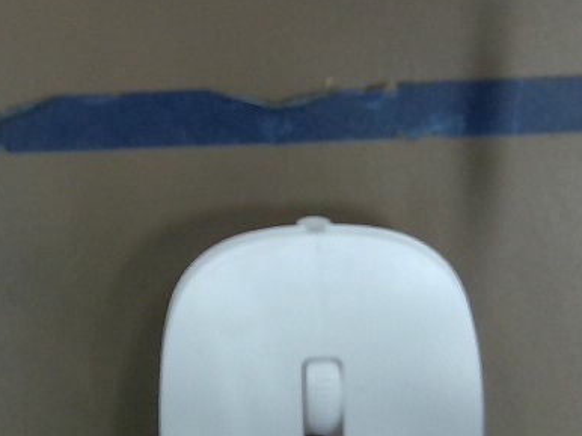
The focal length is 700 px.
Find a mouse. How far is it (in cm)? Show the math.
Location: (323, 370)
Endpoints: (159, 409), (483, 417)
Apparent span = sqrt((483 - 159)^2 + (417 - 409)^2) = 324 px
Actual span: about 5.7 cm
Depth = focal length * actual span / apparent span = 700 * 5.7 / 324 = 12.3 cm
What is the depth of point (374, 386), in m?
0.122
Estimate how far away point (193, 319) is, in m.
0.120
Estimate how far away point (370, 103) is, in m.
0.123
